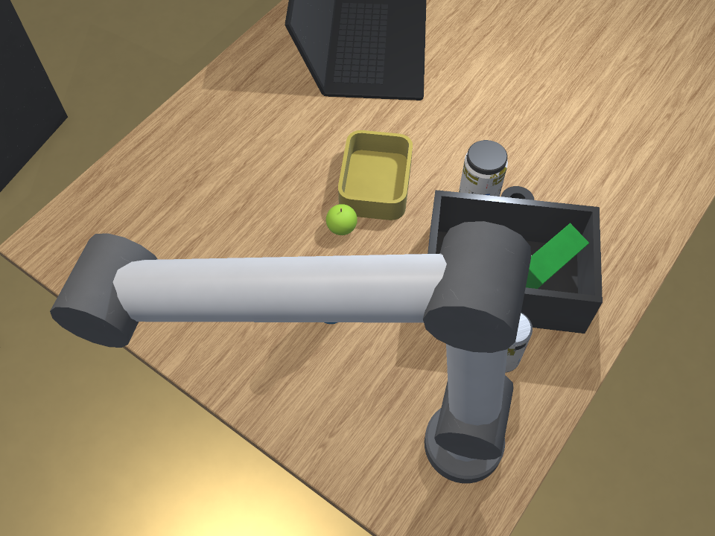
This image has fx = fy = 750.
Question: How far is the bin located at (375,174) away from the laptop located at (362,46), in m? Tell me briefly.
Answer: Close to 0.37 m.

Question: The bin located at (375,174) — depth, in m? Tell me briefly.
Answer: 1.57 m, roughly.

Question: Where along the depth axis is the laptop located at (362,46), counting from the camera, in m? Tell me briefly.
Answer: Roughly 1.75 m.

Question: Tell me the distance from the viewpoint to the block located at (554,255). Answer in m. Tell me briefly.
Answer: Around 1.33 m.

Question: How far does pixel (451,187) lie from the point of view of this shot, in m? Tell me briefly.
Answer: Somewhere near 1.55 m.

